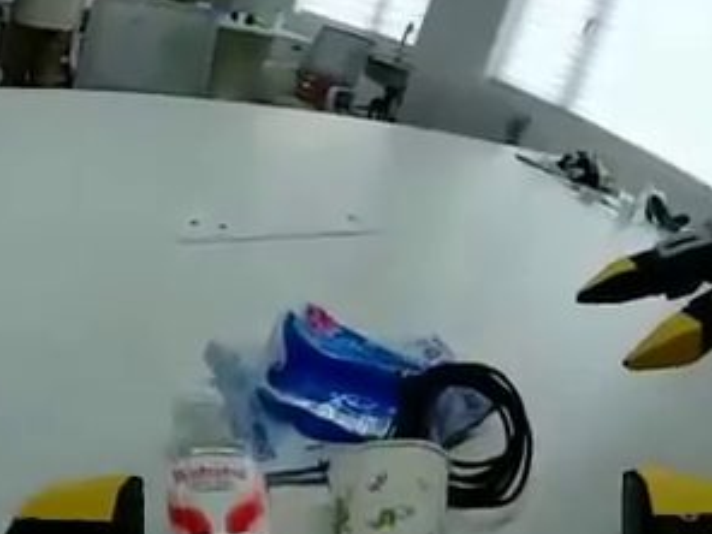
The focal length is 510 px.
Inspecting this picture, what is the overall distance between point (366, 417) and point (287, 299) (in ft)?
0.563

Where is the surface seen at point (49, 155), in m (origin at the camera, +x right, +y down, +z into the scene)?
(-0.418, -0.148, 0.587)

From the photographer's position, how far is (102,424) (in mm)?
285

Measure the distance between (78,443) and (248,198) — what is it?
443 millimetres

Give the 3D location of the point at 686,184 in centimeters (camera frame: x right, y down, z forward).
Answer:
(161.1, -40.2, 207.8)

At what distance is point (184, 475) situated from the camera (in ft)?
0.721

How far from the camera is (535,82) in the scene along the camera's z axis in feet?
8.811

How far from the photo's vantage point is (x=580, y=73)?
8.072ft

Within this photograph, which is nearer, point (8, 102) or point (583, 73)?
point (8, 102)

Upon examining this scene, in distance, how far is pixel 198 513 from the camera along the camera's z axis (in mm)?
202

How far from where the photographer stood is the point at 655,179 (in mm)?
2204

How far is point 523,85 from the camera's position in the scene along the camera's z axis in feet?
8.997

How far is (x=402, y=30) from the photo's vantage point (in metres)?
3.422

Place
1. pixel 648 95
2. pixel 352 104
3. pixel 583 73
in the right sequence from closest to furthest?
1. pixel 648 95
2. pixel 583 73
3. pixel 352 104

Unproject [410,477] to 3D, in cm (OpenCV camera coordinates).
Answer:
(2.7, 10.8, 24.5)

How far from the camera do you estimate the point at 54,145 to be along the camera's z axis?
2.038ft

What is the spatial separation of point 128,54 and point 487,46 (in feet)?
7.266

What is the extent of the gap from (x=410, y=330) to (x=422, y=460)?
244 millimetres

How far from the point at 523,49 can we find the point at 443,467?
2981 mm

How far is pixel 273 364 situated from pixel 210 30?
1550mm

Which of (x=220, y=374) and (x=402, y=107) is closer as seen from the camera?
(x=220, y=374)

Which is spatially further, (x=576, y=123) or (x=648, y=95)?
(x=576, y=123)

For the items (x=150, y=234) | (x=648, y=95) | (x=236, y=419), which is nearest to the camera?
(x=236, y=419)
